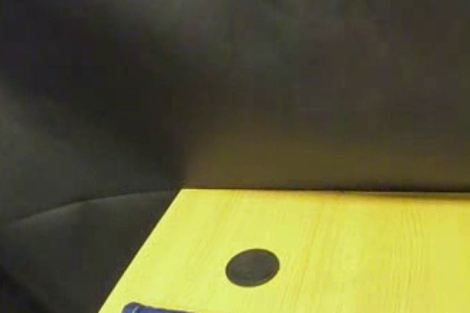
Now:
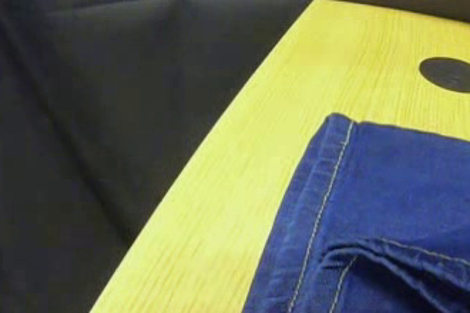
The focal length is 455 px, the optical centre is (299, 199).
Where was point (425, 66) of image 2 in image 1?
[235, 253]
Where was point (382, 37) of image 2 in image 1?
[218, 224]
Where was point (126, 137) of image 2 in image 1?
[84, 299]
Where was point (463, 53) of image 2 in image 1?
[278, 231]
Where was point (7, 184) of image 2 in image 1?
out of view
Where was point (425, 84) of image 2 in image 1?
[233, 276]
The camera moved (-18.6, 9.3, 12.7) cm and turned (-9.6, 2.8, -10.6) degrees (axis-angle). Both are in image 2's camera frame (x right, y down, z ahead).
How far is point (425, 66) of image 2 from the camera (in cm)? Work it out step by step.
Match in image 1: (235, 253)
Lens distortion: too large to triangulate
Depth by eye: about 33.4 cm
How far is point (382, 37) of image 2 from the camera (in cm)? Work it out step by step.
Match in image 1: (218, 224)
Lens distortion: too large to triangulate
Depth by eye: about 36.7 cm
